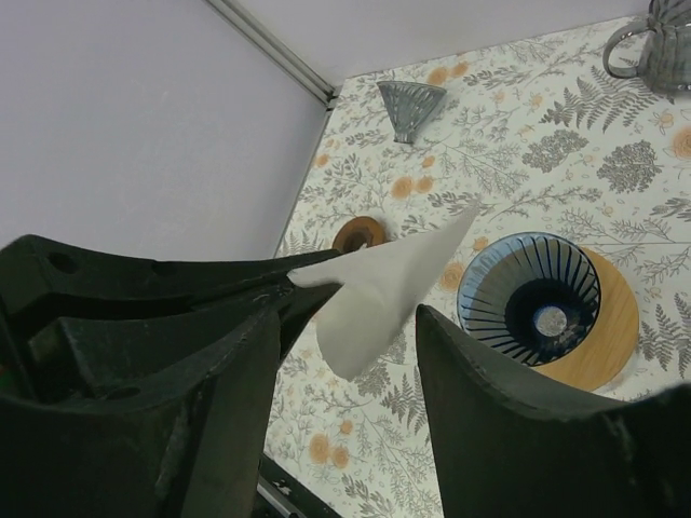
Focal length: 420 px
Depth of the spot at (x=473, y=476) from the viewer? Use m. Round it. Approximately 0.08 m
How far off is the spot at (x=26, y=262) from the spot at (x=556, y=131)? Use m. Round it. Approximately 0.56 m
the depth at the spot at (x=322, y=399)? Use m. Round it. Approximately 0.62 m
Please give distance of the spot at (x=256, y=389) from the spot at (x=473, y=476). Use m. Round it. Approximately 0.06 m
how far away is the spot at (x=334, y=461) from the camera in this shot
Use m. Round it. Approximately 0.57 m
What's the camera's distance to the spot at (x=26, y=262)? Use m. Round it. Approximately 0.11 m
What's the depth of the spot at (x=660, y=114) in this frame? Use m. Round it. Approximately 0.45 m
